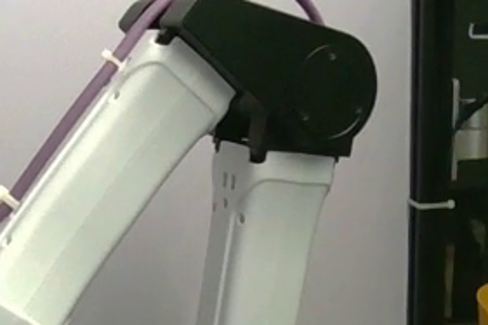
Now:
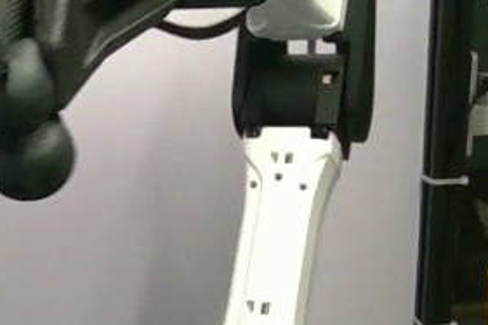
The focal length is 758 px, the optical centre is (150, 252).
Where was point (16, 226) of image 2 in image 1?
hidden
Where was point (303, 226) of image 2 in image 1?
moved
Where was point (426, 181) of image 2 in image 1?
[413, 205]
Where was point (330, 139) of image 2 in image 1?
moved
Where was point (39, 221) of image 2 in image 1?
hidden
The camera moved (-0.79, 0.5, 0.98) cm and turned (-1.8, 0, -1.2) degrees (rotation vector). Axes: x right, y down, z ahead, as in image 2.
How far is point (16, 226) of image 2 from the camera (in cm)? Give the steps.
Same point in image 1: hidden, so can't triangulate
Depth ≈ 77.0 cm
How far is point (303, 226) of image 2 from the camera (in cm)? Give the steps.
Same point in image 1: it moved, so can't triangulate
Depth ≈ 49.4 cm
